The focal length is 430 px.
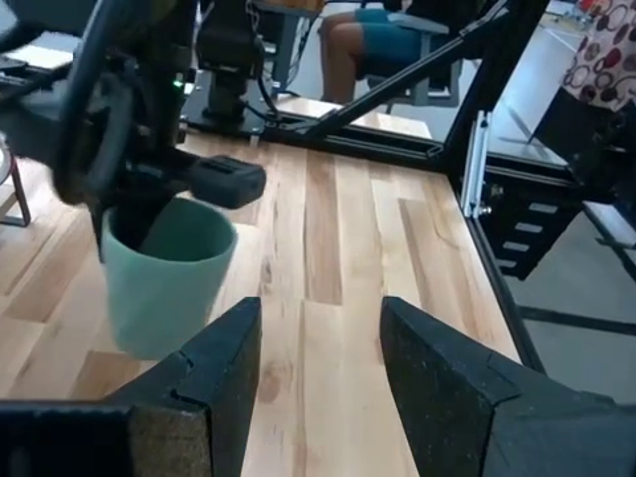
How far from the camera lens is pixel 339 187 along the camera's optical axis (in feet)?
2.010

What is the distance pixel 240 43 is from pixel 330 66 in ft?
5.328

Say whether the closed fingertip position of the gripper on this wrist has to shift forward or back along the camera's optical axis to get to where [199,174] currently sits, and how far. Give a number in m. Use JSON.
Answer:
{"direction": "forward", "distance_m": 0.137}

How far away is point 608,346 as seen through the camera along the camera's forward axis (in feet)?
5.819

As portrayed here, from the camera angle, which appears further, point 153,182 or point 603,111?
point 603,111

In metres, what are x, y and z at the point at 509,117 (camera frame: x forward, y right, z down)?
(3.320, 1.427, -0.909)

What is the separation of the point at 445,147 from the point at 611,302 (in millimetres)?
1776

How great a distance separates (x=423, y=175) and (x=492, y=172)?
11.4 centimetres

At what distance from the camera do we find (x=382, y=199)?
0.613m

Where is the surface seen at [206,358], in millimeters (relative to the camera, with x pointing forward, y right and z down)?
(70, -19, 20)

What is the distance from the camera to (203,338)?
7.8 centimetres

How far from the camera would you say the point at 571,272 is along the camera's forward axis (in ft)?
6.926

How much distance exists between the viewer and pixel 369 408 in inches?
14.42

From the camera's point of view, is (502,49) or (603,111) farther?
(603,111)

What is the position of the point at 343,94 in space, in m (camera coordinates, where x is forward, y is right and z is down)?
(2.126, 0.122, -0.705)

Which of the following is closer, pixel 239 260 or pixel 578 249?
pixel 239 260

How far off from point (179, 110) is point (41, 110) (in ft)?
0.281

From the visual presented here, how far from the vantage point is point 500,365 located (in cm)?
7.2

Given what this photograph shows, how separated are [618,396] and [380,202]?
1.512 metres

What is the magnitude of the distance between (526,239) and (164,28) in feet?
2.333

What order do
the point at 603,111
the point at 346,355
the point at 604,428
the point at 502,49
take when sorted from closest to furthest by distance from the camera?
1. the point at 604,428
2. the point at 346,355
3. the point at 502,49
4. the point at 603,111

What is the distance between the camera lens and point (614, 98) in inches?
103.54

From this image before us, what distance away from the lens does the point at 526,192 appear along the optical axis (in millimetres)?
722

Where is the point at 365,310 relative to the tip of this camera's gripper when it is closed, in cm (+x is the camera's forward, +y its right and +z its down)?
(33.9, 4.5, 5.5)

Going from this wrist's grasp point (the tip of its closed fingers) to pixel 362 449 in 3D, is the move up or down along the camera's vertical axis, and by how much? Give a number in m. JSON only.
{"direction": "down", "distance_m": 0.146}

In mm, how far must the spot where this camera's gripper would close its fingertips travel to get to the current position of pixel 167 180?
178

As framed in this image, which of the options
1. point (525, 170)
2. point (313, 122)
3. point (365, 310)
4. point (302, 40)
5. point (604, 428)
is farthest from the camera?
point (302, 40)
